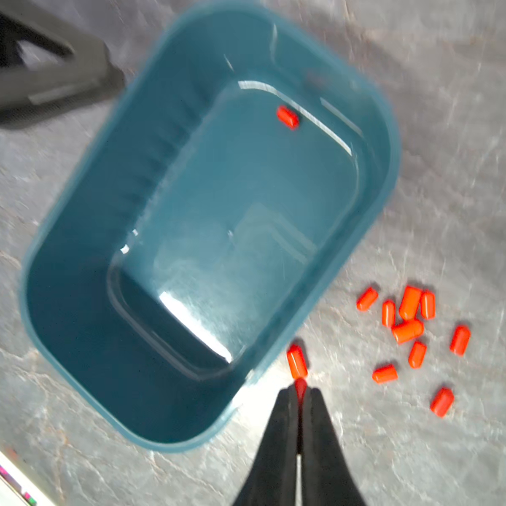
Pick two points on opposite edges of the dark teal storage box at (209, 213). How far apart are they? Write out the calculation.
Actual span ≈ 24.3 cm
Edge pixels: (83, 397), (324, 48)
Span in pixels = √((324 − 83)² + (397 − 48)²) = 424 px
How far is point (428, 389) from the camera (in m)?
0.214
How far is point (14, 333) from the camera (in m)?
0.260
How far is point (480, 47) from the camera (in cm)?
21.0
